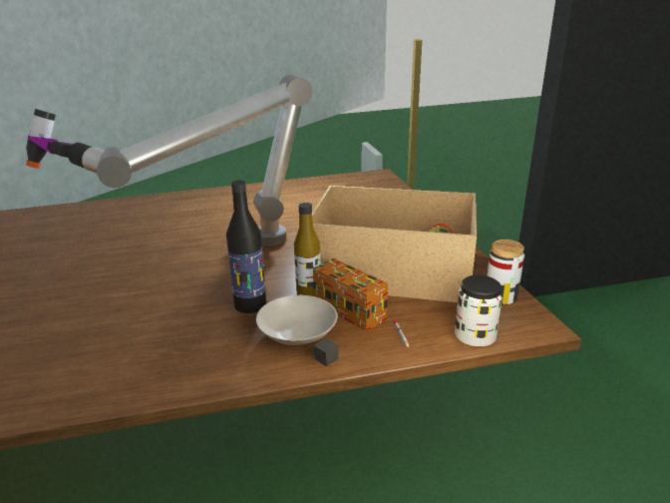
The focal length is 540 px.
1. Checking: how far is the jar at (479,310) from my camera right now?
1.07 m
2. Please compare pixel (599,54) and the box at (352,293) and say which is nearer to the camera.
the box at (352,293)
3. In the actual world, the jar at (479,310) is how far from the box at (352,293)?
0.26 m
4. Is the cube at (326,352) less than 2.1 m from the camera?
yes
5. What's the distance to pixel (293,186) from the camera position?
1.98 m
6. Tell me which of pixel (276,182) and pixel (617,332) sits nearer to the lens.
pixel (276,182)
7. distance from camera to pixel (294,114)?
1.41 m
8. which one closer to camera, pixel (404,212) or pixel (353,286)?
pixel (353,286)
